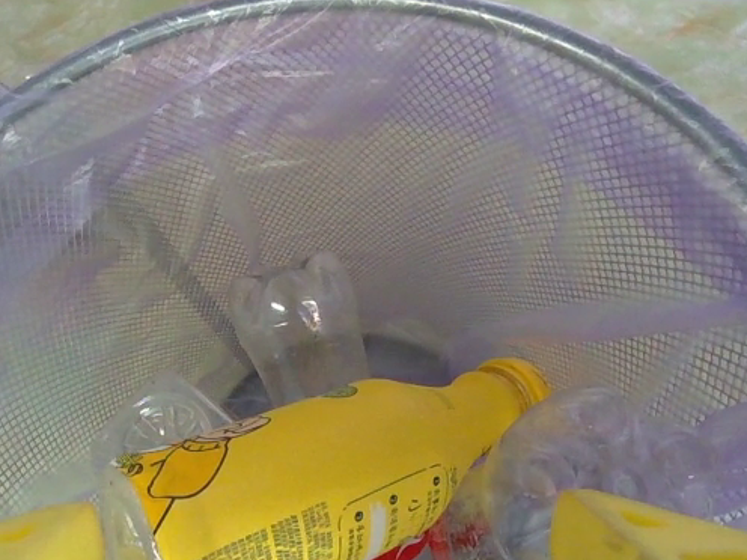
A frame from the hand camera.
Operator: Which way along the image's horizontal axis does the bin located at (54, 271) need to go to meet the yellow bottle located at (231, 520)? Reply with left or right.
Robot: Right
Operator: Moving 10cm along the pointing direction, do the gripper's fingertips overshoot the yellow bottle located at (231, 520)?
Robot: Yes
Operator: is the bin located at (54, 271) down or up from the yellow bottle located at (231, 520) in the frame
Robot: Up
